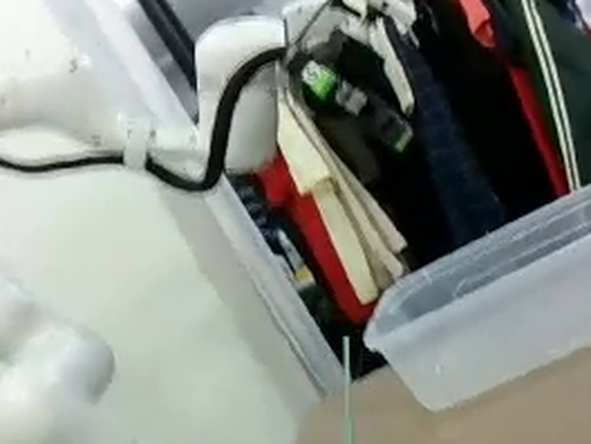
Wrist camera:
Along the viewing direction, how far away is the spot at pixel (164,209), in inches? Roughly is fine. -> roughly 80 in
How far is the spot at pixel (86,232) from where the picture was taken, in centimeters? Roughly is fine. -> roughly 206 cm
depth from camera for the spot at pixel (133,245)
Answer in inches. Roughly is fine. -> roughly 81 in
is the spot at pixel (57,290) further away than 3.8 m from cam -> no
